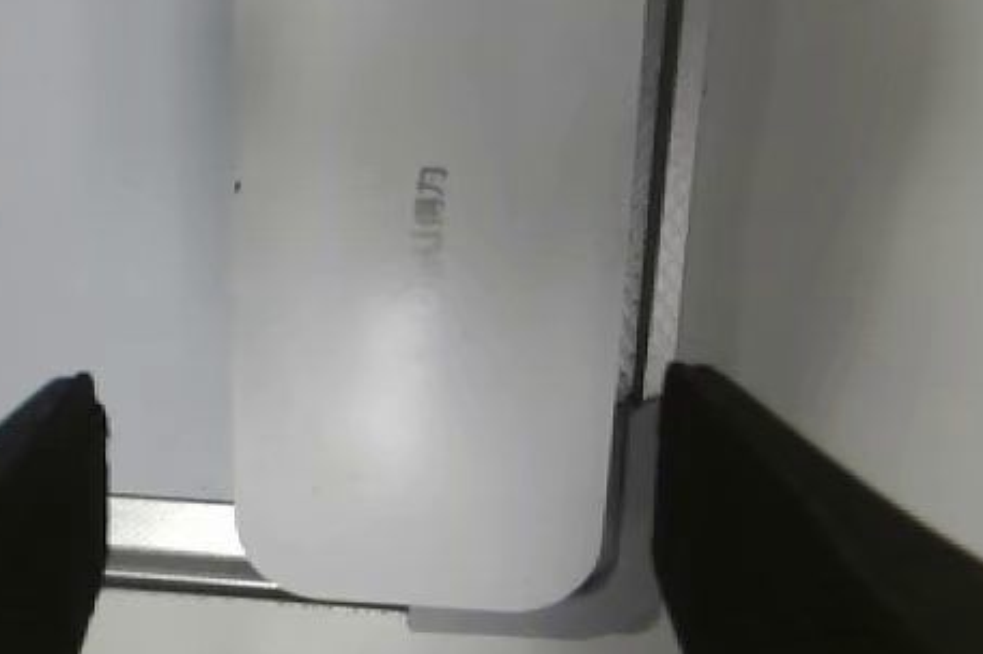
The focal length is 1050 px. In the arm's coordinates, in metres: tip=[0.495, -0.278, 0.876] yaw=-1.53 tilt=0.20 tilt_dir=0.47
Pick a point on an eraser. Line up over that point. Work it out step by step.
Eraser: pixel (435, 177)
Going straight down, the gripper lands at: (397, 296)
Offset right in the image ≈ 0.006 m
Offset up in the image ≈ 0.020 m
Image right, in the arm's axes = (cos(yaw), sin(yaw)) = (cos(-1.53), sin(-1.53)) = (0.041, -0.999)
Image up, in the arm's axes = (-sin(yaw), cos(yaw)) = (0.999, 0.041)
Move = offset right · image right + offset up · image up = 0.006 · (0.041, -0.999) + 0.020 · (0.999, 0.041) = (0.020, -0.005) m
Target = tip + move = (0.495, -0.278) + (0.020, -0.005) = (0.515, -0.283) m
Length of the move = √(0.020² + (-0.005)²) = 0.021 m
Lined up to begin with (within 0.02 m)? 0.021 ≥ 0.02, so no
